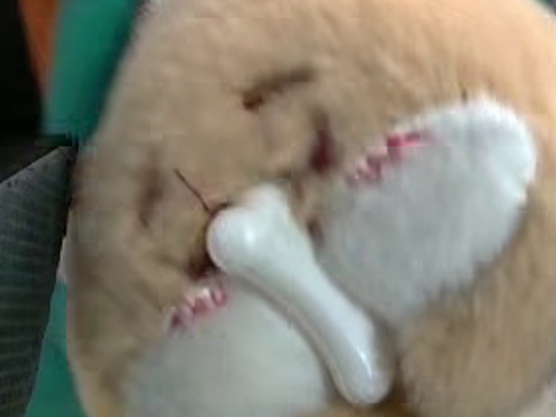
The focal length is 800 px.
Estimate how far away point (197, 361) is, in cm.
8.4
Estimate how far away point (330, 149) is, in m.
0.079
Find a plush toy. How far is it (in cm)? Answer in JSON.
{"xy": [352, 219], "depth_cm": 7.8}
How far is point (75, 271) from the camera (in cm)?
9.3
